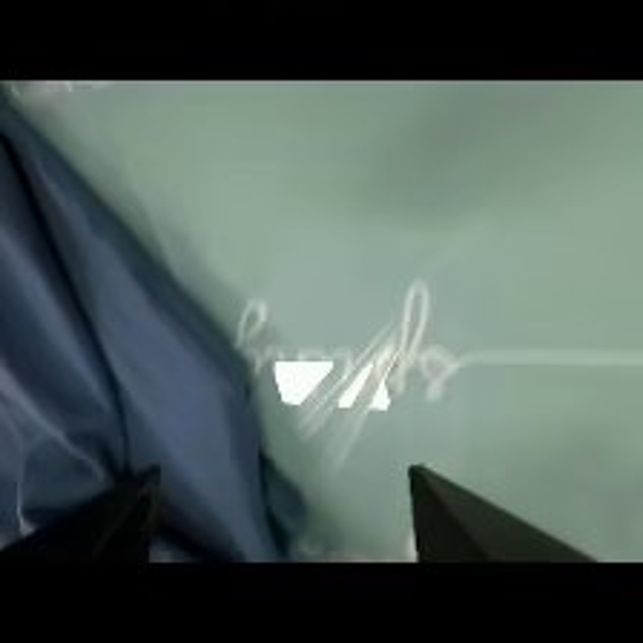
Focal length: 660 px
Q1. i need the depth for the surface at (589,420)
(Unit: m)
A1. 0.210 m.

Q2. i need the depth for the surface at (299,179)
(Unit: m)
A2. 0.216 m.

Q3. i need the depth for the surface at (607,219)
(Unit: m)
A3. 0.174 m.

